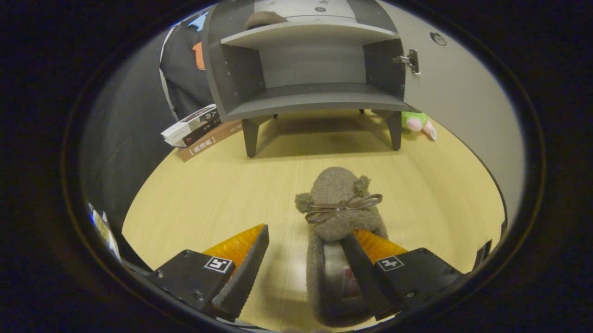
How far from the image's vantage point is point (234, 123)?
1.474 ft

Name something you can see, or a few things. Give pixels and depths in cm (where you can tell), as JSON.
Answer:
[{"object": "slipper", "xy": [341, 208]}, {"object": "open cabinet", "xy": [310, 69], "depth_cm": 39.1}]

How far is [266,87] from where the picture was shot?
0.446m

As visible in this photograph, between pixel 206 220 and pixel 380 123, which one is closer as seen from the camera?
pixel 206 220

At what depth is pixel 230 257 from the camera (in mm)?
83

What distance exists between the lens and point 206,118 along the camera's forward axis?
0.388m

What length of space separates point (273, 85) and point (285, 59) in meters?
0.120

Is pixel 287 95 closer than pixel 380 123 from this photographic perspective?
Yes

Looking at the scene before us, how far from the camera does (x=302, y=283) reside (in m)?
0.120

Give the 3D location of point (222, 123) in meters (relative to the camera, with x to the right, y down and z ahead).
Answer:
(-0.277, -0.197, 0.456)

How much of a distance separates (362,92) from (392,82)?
0.303ft

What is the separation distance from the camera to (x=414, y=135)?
1.254 feet

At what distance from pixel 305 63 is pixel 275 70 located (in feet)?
0.345

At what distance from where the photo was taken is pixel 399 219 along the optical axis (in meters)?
0.168

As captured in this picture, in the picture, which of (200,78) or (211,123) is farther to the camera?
(200,78)

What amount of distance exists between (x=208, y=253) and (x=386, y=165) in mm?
320

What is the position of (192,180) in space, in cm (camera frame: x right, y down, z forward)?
(-26.7, 2.1, 30.3)

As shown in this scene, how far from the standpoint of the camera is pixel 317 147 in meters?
0.356
